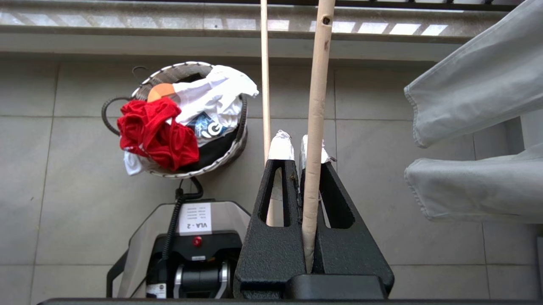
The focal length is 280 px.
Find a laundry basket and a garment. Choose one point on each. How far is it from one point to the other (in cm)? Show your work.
Laundry basket: at (169, 76), depth ≈ 85.6 cm
Garment: at (156, 131), depth ≈ 71.0 cm
Gap across the image ≈ 18.5 cm
Depth gap = 85.6 − 71.0 = 14.6 cm
Distance = √(gap across the image² + depth gap²) = √(18.5² + 14.6²) = 23.6 cm
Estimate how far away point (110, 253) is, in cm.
108.0
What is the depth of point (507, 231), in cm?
110.8
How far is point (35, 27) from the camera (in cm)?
91.4
